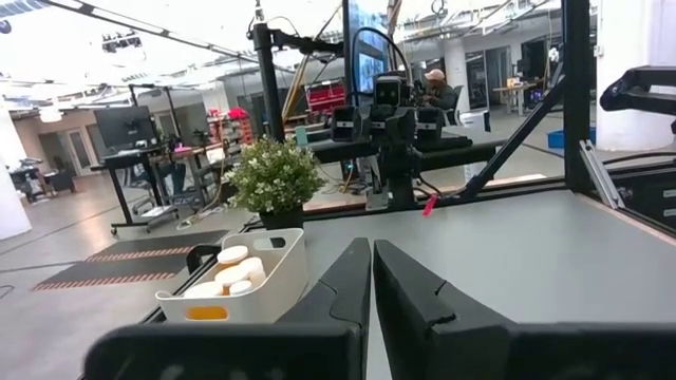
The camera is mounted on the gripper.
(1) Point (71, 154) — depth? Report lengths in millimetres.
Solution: It's roughly 4286 millimetres from the lens.
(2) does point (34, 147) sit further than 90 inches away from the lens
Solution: yep
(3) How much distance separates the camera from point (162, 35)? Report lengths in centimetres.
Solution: About 390.6 centimetres from the camera.
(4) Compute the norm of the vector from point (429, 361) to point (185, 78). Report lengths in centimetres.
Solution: Close to 471.7 centimetres.
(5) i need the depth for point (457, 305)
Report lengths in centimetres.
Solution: That's 6.4 centimetres.
